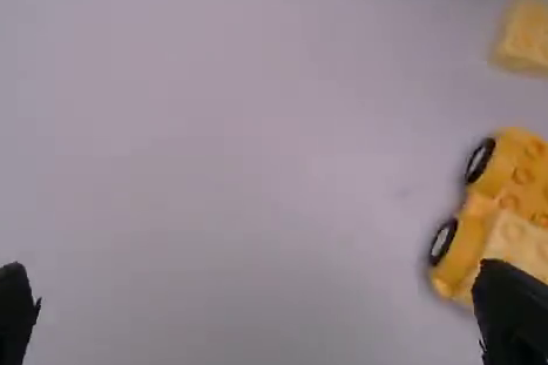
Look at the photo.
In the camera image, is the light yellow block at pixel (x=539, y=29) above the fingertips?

yes

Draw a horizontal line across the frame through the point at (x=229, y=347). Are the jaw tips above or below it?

above

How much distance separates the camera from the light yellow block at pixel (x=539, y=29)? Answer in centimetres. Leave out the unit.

26.0

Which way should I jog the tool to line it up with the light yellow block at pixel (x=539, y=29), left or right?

right

